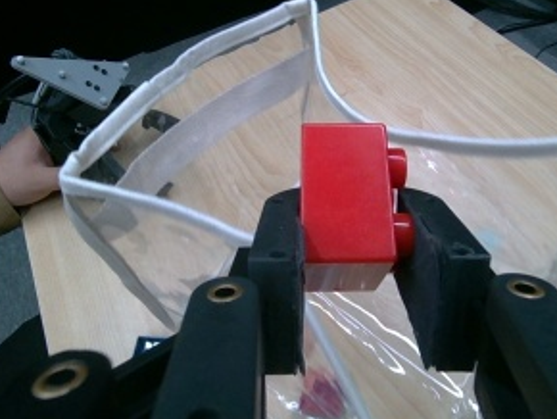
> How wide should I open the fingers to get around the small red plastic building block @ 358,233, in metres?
0.021 metres.
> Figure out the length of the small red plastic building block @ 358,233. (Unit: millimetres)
43 millimetres.
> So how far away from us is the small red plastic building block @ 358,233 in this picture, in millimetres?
94 millimetres.
